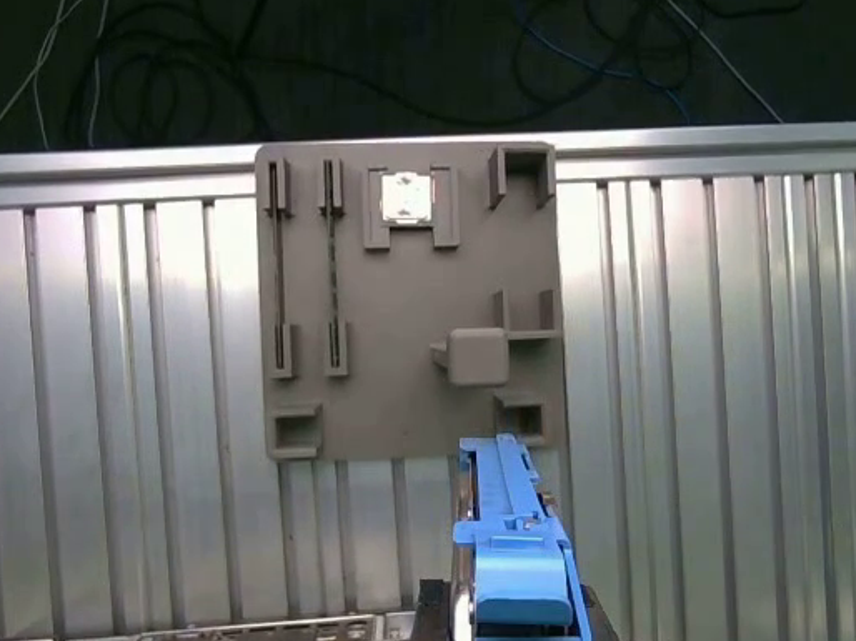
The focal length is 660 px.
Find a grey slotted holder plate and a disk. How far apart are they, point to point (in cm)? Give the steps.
Grey slotted holder plate: at (407, 310), depth ~ 45.6 cm
Disk: at (508, 543), depth ~ 12.1 cm
Difference in the image plane ~ 7.8 cm
Depth difference = 45.6 - 12.1 = 33.5 cm
Straight-line distance = sqrt(difference in the image plane**2 + depth difference**2) = sqrt(7.8**2 + 33.5**2) = 34.4 cm
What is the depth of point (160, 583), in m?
0.454
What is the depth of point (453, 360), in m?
0.323
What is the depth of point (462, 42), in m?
1.304
